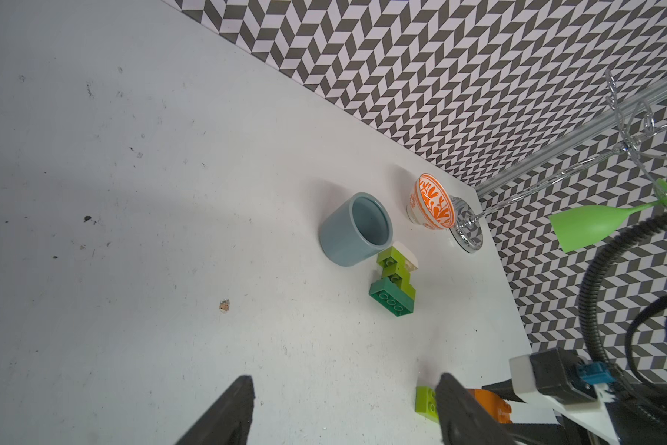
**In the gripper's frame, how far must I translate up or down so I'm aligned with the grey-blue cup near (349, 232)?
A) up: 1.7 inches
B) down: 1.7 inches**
B

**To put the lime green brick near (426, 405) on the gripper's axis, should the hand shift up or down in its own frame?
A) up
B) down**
B

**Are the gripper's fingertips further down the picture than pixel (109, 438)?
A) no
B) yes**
A

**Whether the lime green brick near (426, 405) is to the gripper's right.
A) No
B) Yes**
B

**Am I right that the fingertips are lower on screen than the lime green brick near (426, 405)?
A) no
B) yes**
A

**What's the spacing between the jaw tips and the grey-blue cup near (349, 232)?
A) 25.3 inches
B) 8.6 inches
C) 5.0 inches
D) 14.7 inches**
B

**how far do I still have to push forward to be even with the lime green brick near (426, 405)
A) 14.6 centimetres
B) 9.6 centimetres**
A

